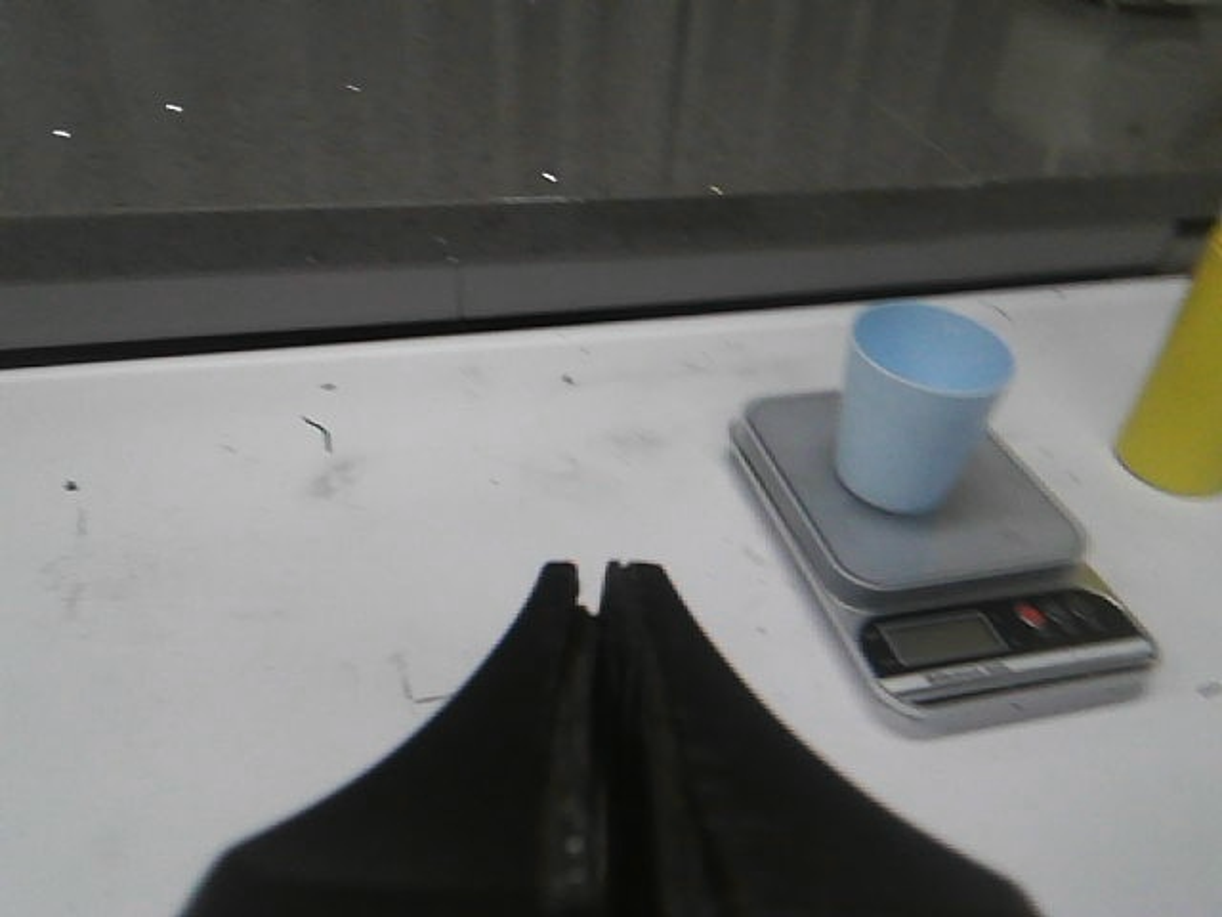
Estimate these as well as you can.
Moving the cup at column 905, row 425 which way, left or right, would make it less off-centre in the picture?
left

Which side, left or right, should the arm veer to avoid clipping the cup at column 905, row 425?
left

